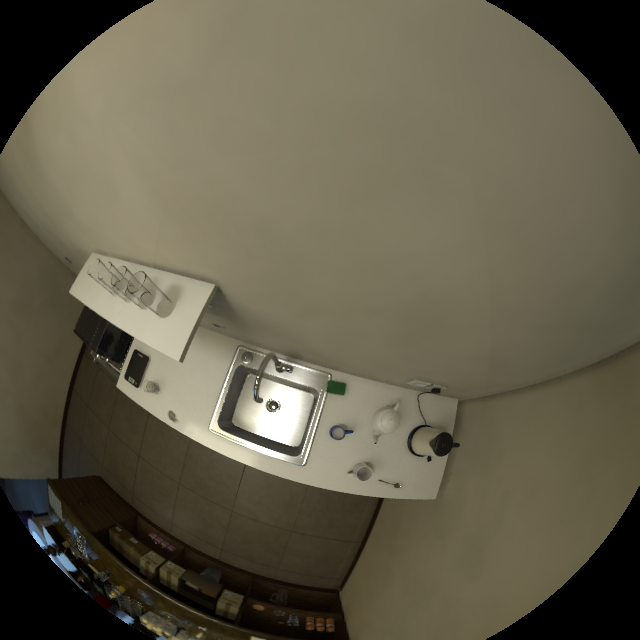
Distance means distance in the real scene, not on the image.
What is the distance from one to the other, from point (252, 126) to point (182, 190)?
0.619 feet

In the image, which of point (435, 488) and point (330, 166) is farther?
point (435, 488)

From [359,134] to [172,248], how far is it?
20.12 inches

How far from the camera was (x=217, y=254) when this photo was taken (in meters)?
0.43

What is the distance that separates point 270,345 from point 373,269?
2.560ft

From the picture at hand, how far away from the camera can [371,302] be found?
439mm

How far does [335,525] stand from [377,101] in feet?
8.07

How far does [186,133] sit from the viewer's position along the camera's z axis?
0.564 feet

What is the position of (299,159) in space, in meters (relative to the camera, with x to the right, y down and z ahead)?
(-0.024, -0.185, 0.202)

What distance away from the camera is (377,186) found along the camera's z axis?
0.21 metres

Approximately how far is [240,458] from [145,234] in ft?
3.41

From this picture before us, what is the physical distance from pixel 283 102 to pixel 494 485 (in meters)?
1.30

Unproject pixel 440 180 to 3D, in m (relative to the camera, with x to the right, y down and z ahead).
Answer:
(0.130, -0.150, 0.174)

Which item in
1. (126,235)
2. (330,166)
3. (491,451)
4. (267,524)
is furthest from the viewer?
(267,524)

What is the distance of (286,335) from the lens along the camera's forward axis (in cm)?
80.4

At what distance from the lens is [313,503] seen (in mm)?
1475

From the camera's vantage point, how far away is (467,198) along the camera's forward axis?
7.00 inches

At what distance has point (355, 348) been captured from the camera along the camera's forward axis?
2.358 ft

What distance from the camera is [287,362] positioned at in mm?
1105

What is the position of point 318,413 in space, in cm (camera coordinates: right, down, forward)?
(-0.7, 46.4, 100.9)

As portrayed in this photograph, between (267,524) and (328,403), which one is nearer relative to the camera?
(328,403)

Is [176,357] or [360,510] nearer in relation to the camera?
[176,357]

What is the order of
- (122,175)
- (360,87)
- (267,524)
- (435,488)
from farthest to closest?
1. (267,524)
2. (435,488)
3. (122,175)
4. (360,87)
